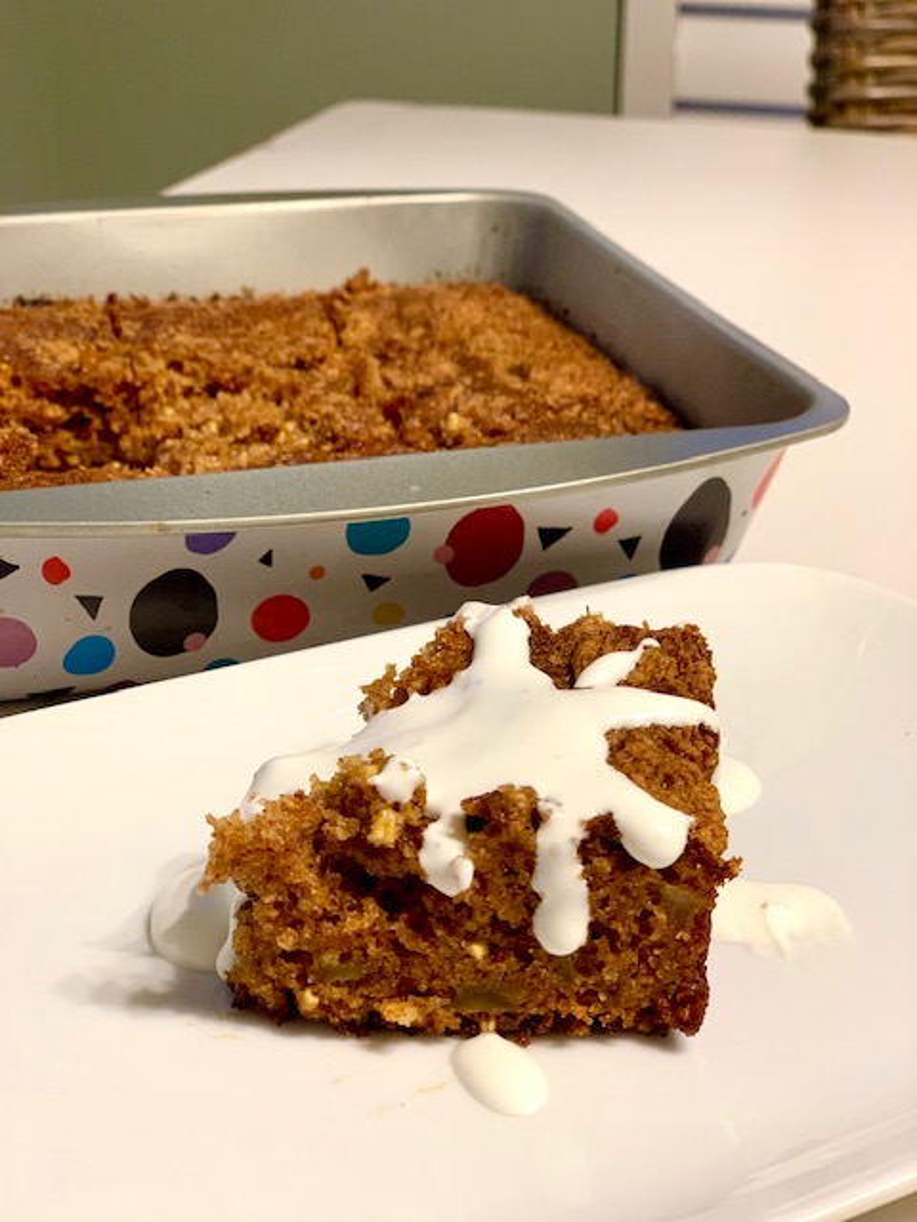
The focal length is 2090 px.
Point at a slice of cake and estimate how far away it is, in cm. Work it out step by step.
Location: (491, 841)
Edges: (224, 955), (717, 745)
Apparent size = √((717 - 224)² + (955 - 745)²) = 536 px
True size ≈ 7.3 cm
Distance from the camera = focal length · true size / apparent size = 2090 · 7.3 / 536 = 28.5 cm
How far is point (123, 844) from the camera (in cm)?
30.6
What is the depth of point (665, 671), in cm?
30.8
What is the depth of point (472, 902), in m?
0.284
